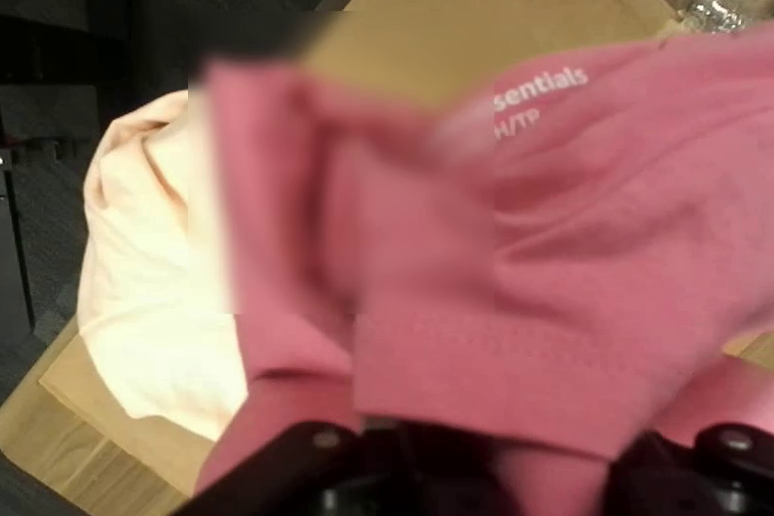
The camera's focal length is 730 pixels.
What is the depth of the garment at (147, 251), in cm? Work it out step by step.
Physical size ~ 20.5 cm
Edges: (128, 115), (171, 419)
Size in the image = sqrt((171 - 128)**2 + (419 - 115)**2) = 307 px
Depth = focal length * physical size / size in the image = 730 * 20.5 / 307 = 48.7 cm
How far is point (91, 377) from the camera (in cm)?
50.1
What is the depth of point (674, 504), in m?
0.096
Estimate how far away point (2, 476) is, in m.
1.647
